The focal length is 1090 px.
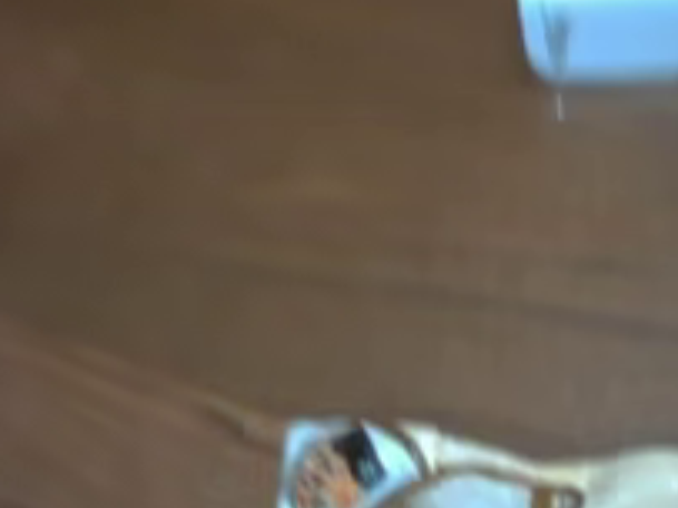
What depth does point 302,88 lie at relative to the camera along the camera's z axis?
1.922 feet

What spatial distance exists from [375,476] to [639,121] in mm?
218

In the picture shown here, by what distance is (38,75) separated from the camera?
2.106ft

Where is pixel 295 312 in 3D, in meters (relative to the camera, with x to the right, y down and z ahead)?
(-0.017, 0.027, 0.519)

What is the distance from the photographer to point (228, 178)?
0.57 meters

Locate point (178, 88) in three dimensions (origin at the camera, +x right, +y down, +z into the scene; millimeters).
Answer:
(-79, -86, 610)

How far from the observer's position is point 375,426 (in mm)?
441

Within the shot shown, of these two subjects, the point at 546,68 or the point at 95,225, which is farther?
the point at 95,225

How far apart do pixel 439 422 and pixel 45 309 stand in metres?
0.20

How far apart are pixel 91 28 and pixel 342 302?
0.784 ft

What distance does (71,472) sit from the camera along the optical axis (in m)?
0.51

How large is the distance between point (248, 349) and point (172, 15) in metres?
0.22

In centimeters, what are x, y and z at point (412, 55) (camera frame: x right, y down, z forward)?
(4.0, -10.3, 57.7)

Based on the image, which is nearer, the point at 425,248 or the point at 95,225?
the point at 425,248

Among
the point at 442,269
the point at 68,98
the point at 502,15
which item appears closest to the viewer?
the point at 442,269

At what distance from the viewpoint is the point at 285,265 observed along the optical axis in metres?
0.53

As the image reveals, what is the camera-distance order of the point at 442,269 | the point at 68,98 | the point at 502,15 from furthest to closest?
the point at 68,98 → the point at 502,15 → the point at 442,269

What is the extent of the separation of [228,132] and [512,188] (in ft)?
0.51

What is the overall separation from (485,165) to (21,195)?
237 mm

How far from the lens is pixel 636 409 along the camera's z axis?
17.48 inches

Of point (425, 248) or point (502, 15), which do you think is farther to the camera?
point (502, 15)

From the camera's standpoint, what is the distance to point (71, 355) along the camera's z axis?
54.2 centimetres

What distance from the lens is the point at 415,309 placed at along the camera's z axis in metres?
0.50
